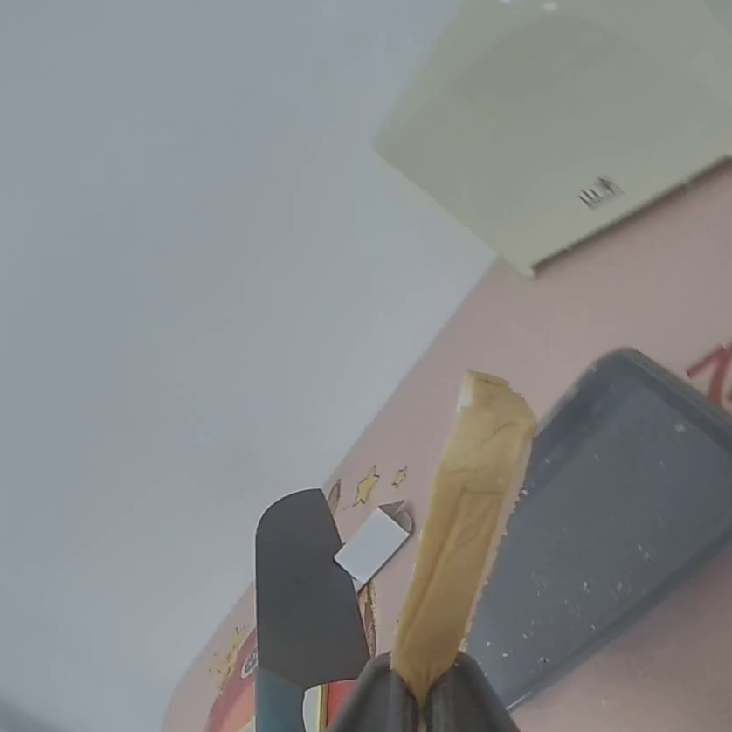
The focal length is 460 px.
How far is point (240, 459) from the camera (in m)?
0.511
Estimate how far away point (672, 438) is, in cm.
15.0
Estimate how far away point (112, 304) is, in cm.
41.5
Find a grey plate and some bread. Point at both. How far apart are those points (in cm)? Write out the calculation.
Grey plate: pixel (618, 516), depth ~ 15.4 cm
Bread: pixel (465, 534), depth ~ 6.8 cm
Difference in the image plane ~ 6.5 cm
Depth difference = 15.4 - 6.8 = 8.6 cm
Total distance = sqrt(difference in the image plane**2 + depth difference**2) = sqrt(6.5**2 + 8.6**2) = 10.8 cm
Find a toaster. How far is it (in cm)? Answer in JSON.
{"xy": [582, 88], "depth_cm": 18.9}
